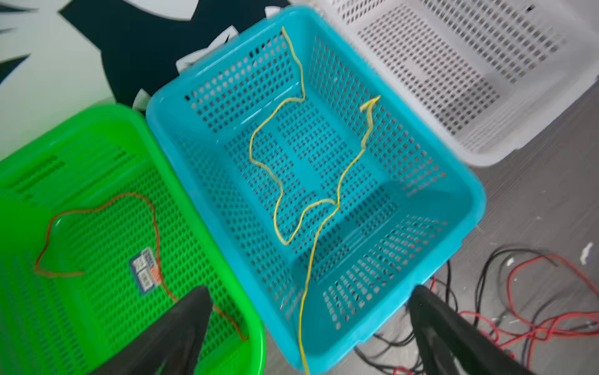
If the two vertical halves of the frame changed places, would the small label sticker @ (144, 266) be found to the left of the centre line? no
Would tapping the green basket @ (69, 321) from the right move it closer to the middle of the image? no
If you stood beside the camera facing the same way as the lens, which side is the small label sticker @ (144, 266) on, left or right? left
